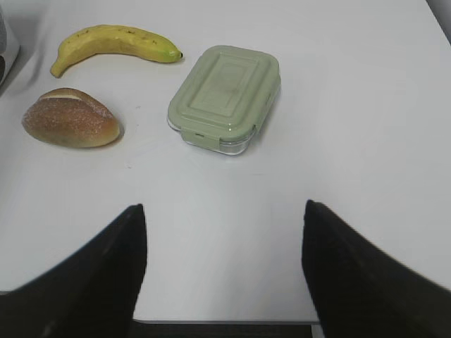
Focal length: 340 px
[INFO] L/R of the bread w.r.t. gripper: left
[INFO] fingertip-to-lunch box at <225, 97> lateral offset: right by 0.3 inches
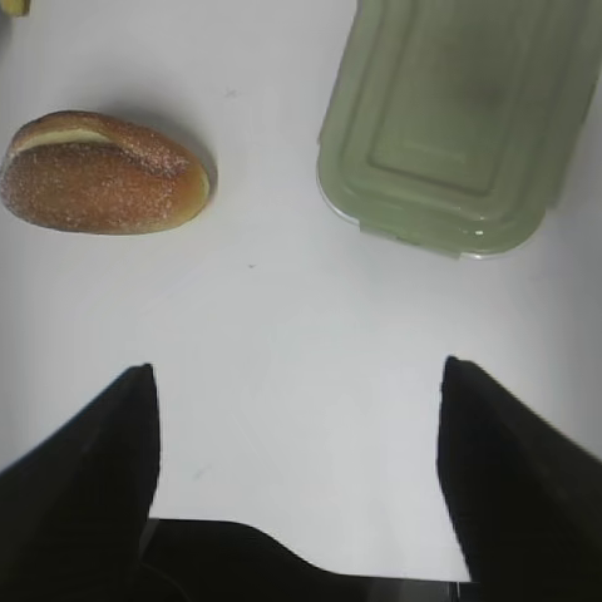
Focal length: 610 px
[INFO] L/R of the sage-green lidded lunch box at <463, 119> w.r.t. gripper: right
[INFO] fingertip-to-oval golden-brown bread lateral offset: left by 3.5 inches
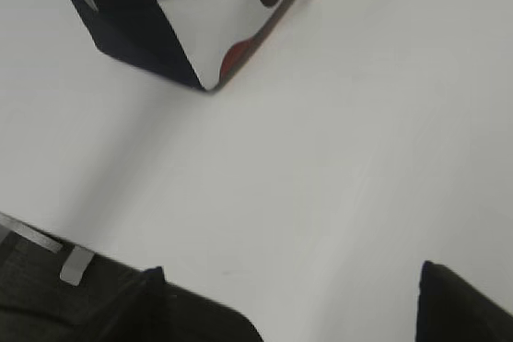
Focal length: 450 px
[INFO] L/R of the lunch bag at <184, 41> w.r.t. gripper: left
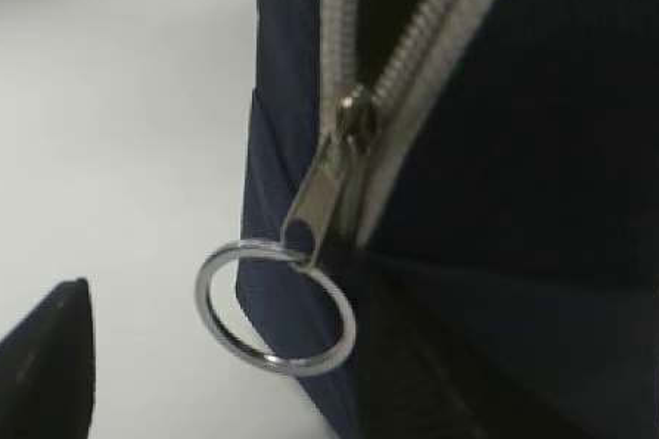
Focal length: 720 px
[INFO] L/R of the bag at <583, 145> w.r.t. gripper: right
